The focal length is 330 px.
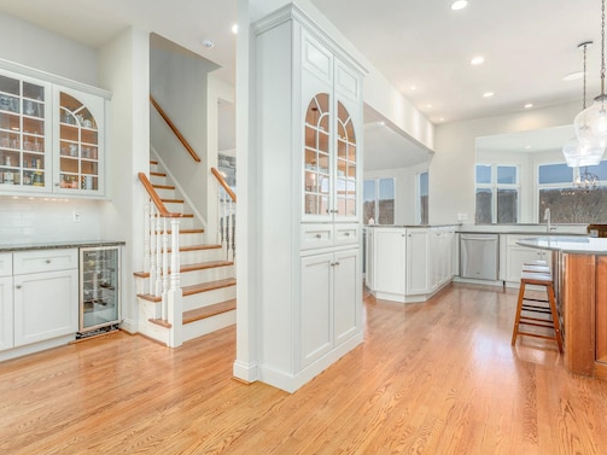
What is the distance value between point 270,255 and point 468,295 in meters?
4.00

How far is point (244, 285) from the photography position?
2.35 meters

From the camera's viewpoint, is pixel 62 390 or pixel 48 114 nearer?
pixel 62 390

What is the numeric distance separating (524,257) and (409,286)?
96.9 inches

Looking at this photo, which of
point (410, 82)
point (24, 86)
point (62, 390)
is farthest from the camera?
point (410, 82)

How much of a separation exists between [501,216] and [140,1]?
743cm

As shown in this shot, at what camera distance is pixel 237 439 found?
1715mm

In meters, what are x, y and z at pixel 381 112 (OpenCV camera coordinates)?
(1.01, -1.48, 4.22)

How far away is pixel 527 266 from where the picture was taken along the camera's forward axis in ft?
12.1

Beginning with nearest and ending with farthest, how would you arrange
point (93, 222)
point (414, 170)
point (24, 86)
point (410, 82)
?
1. point (24, 86)
2. point (93, 222)
3. point (410, 82)
4. point (414, 170)

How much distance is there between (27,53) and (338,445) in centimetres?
421

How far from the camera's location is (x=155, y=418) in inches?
74.1

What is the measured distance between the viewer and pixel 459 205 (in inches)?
247

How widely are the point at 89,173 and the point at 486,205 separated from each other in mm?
7196

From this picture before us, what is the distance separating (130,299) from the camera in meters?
3.27

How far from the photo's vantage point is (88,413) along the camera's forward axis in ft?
6.29

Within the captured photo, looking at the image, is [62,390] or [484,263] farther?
[484,263]

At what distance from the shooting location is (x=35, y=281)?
8.92 feet

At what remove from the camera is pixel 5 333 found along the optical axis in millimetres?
2538

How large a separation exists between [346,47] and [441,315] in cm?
324

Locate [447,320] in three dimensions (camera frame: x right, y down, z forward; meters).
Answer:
(1.63, 1.05, 3.79)

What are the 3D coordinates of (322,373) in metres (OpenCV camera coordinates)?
(0.14, 1.09, 2.47)

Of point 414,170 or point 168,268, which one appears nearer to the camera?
point 168,268
